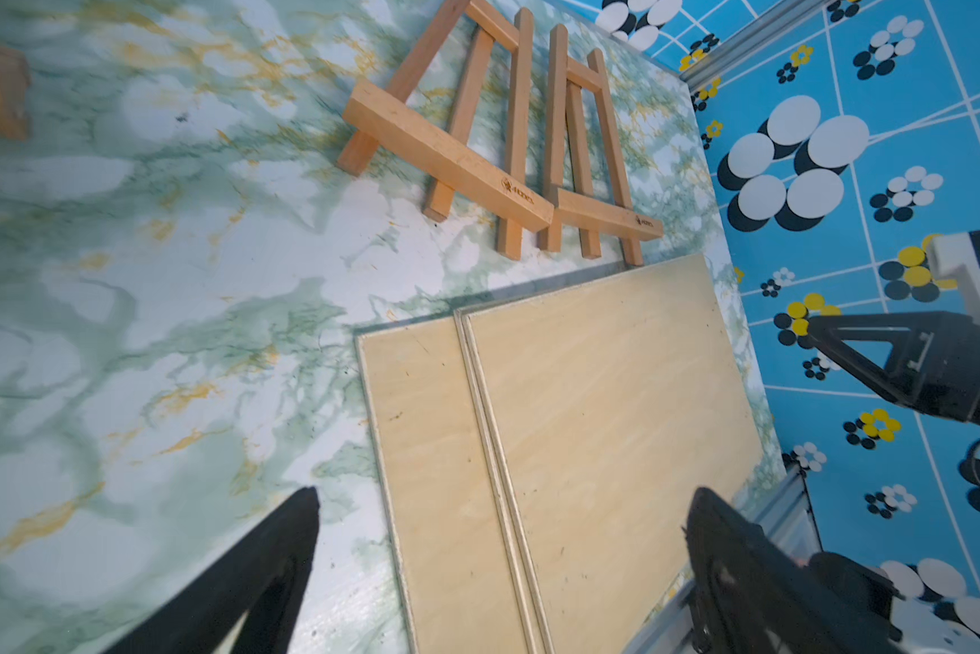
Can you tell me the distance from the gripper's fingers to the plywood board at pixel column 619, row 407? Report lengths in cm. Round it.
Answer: 36
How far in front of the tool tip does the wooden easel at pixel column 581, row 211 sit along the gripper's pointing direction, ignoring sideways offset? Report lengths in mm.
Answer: 333
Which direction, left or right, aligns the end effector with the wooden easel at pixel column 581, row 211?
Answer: right
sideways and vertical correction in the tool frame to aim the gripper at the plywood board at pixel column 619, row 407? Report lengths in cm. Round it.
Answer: 14 to the right / 21 down
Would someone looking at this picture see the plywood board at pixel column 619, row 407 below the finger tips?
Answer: no
